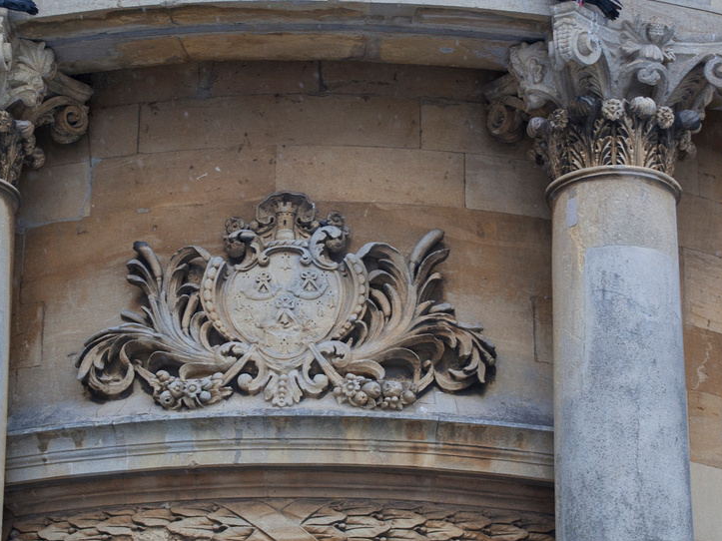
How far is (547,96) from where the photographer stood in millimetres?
16869

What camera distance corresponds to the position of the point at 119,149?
709 inches

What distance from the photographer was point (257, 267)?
17.2 meters

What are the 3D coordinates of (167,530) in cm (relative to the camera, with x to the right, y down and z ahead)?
(-154, 206, 1660)

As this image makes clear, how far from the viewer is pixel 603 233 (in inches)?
637

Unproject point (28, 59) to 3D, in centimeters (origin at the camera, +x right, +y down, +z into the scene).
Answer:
(-274, -174, 1714)

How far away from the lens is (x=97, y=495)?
1675 cm

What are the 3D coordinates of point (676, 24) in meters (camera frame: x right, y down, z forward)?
(2.57, -2.01, 17.16)

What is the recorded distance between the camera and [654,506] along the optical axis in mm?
15163

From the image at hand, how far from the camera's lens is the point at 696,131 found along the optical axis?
1698 centimetres

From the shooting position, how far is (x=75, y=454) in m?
16.5

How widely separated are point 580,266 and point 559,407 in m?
1.12

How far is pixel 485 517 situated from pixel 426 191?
9.49ft

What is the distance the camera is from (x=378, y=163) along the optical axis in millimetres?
17847

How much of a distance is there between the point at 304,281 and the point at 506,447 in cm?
216

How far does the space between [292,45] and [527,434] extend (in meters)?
3.84

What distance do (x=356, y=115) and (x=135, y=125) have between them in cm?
191

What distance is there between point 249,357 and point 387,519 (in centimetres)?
169
